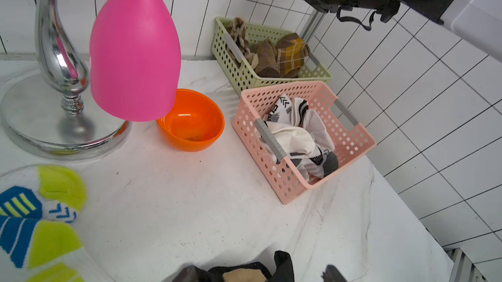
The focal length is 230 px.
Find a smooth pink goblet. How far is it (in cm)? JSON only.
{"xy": [134, 50], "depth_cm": 18.7}
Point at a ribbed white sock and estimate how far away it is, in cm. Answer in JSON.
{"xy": [23, 276], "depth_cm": 21.1}
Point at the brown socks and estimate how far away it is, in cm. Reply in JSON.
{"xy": [280, 54], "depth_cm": 59.6}
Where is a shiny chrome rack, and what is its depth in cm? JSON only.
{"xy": [58, 86], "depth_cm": 27.4}
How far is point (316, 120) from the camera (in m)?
0.52
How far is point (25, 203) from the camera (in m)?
0.25
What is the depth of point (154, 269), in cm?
27.5
